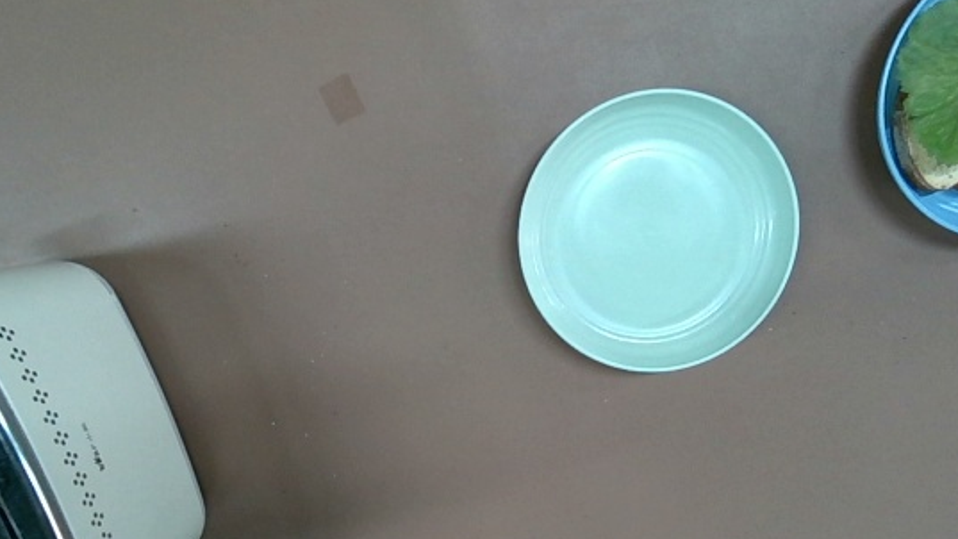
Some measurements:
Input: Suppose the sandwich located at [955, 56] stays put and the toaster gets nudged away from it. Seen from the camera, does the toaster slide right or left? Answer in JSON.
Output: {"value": "left"}
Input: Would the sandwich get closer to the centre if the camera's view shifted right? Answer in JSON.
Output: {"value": "yes"}
